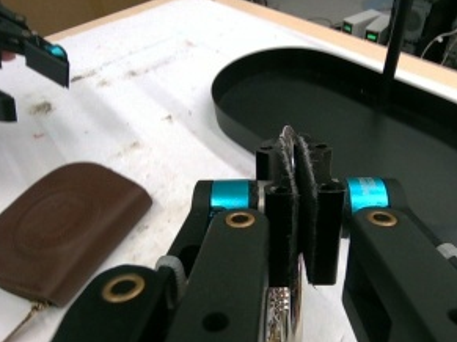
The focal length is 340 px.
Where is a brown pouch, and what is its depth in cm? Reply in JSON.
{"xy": [47, 242], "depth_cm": 22.8}
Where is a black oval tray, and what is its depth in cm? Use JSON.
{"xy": [416, 141], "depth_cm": 31.6}
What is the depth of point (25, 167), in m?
0.32
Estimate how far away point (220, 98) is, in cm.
37.6
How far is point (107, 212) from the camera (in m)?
0.24
